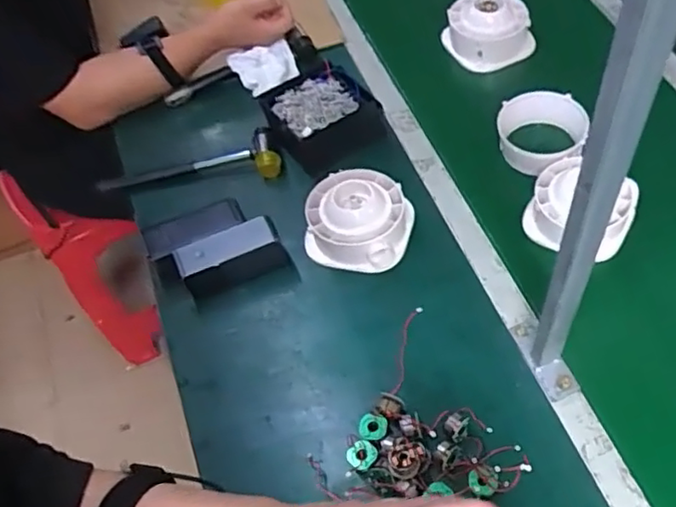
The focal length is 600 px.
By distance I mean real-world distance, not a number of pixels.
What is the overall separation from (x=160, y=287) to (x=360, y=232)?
27.2 centimetres

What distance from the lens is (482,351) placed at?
0.68 metres

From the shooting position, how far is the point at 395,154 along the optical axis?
899 millimetres

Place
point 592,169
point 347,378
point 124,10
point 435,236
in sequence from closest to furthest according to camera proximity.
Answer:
point 592,169 < point 347,378 < point 435,236 < point 124,10

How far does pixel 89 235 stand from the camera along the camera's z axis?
1350 mm

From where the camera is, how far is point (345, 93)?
0.92 meters

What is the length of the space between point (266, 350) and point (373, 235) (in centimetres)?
19.8

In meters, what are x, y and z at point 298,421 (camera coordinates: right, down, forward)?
(-0.043, 0.198, 0.696)

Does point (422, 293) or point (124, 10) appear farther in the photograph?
point (124, 10)

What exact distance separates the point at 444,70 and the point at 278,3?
2.330 feet

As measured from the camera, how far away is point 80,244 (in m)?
1.37

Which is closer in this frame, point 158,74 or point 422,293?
point 422,293

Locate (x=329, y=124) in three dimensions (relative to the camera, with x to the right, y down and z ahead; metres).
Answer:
(-0.004, -0.175, 0.885)

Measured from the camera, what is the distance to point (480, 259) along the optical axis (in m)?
0.78

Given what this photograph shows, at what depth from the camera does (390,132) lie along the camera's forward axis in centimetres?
92.9

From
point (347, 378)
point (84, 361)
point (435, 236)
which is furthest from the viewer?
point (84, 361)

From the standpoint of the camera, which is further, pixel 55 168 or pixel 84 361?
pixel 84 361

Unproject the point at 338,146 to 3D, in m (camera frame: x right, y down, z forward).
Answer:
(0.009, -0.148, 0.900)

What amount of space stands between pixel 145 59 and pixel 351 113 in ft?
1.11

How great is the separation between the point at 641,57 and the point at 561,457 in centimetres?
42.8

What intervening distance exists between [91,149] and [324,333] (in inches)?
26.45

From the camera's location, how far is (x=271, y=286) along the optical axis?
815 mm

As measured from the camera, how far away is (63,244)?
53.93 inches
